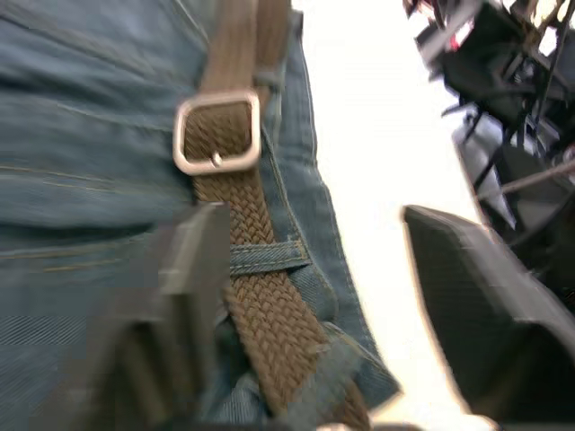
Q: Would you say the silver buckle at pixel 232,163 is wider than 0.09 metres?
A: no
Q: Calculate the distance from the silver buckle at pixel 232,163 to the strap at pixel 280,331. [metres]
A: 0.07 metres
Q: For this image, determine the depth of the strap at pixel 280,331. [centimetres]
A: 12 centimetres
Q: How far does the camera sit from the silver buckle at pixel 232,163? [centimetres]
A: 15 centimetres
